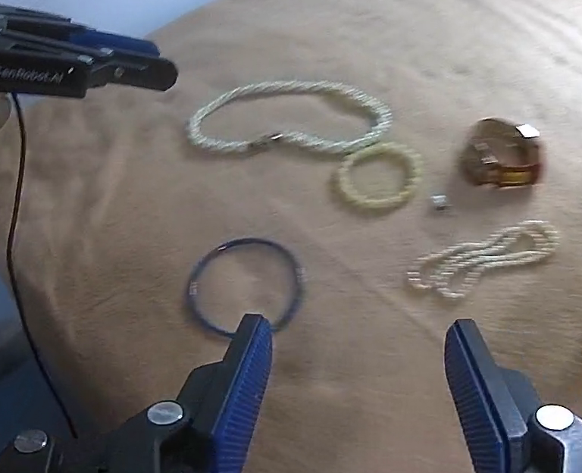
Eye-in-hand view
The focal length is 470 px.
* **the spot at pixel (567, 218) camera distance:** 10 in.
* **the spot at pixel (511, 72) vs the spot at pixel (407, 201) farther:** The spot at pixel (511, 72).
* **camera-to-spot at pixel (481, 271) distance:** 10 in.
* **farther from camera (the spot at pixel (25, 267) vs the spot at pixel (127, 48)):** The spot at pixel (25, 267).
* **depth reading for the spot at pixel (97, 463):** 3 in.
